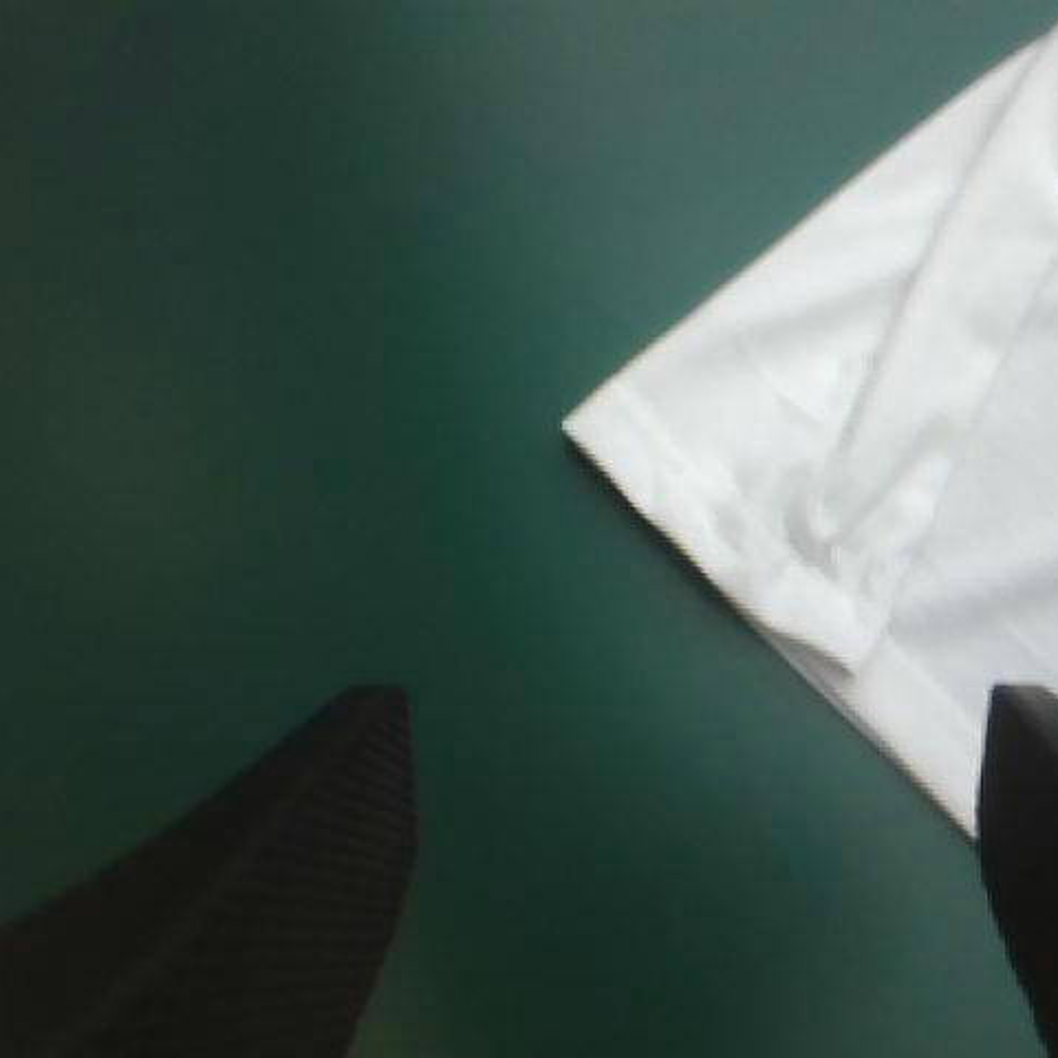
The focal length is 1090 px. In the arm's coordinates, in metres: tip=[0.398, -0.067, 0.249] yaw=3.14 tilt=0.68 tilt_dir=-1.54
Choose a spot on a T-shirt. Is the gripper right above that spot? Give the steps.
T-shirt: pixel (1045, 417)
Spot straight below the gripper: (723, 803)
Gap right in the image ≈ 0.095 m
Gap up in the image ≈ 0.102 m
Image right, in the arm's axes = (cos(yaw), sin(yaw)) = (cos(3.14), sin(3.14)) = (-1.000, 0.002)
Image up, in the arm's axes = (-sin(yaw), cos(yaw)) = (-0.002, -1.000)
Move = gap right × image right + gap up × image up = 0.095 × (-1.000, 0.002) + 0.102 × (-0.002, -1.000) = (-0.095, -0.102) m
New position = tip + move = (0.398, -0.067) + (-0.095, -0.102) = (0.303, -0.169) m
Length of the move = √((-0.095)² + (-0.102)²) = 0.139 m
Lined up (within 0.02 m)? 0.139 ≥ 0.02, so no
